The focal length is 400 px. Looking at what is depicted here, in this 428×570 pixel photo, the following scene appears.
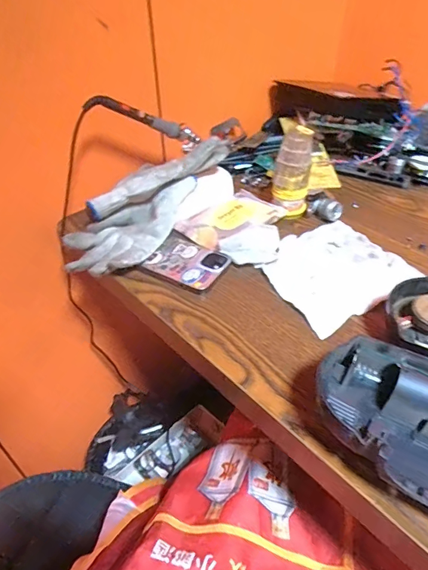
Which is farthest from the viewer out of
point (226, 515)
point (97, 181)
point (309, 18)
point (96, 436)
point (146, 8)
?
point (96, 436)

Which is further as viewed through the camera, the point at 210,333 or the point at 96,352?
the point at 96,352

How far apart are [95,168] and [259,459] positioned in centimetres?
47.1

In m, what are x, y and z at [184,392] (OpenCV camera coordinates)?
(-0.063, 0.230, 0.860)

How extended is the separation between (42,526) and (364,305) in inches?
18.18

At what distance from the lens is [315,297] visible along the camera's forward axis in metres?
0.46

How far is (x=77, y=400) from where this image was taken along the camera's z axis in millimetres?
654

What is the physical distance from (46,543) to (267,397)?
0.34 meters

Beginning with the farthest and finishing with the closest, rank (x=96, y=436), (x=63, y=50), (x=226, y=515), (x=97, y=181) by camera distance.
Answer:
1. (x=96, y=436)
2. (x=97, y=181)
3. (x=226, y=515)
4. (x=63, y=50)

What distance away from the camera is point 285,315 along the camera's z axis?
441mm

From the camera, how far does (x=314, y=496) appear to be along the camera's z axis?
0.48m

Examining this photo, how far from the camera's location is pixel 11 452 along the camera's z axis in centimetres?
53.1

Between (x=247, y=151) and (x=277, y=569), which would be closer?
(x=277, y=569)

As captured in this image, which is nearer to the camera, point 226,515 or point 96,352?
point 226,515

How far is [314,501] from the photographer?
1.570ft

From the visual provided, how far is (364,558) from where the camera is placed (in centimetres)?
43.4

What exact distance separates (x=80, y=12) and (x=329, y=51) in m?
0.54

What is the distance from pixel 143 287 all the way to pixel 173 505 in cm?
26.7

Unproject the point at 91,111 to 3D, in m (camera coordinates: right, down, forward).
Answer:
(-0.142, -0.202, 0.468)

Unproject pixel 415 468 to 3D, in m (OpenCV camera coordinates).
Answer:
(0.161, 0.146, 0.322)

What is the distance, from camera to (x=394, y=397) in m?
0.33

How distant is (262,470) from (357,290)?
0.25 metres

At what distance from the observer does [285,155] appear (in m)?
0.53
